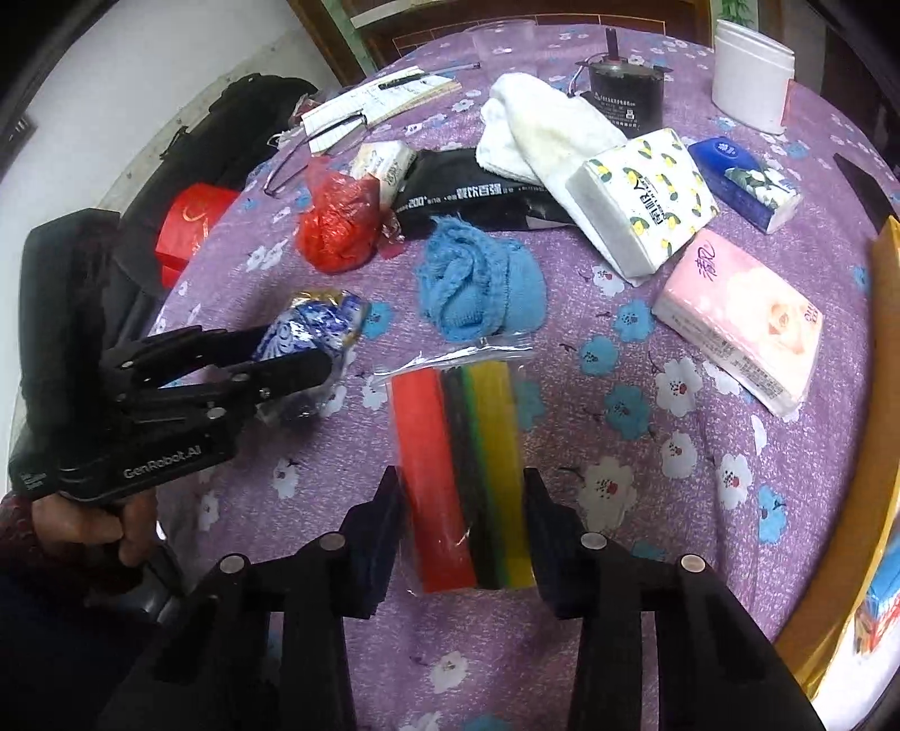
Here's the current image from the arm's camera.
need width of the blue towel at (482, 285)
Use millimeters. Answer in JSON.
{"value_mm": 54}
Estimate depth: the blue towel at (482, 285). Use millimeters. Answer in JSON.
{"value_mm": 130}
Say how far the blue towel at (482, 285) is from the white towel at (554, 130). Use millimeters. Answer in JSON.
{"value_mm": 85}
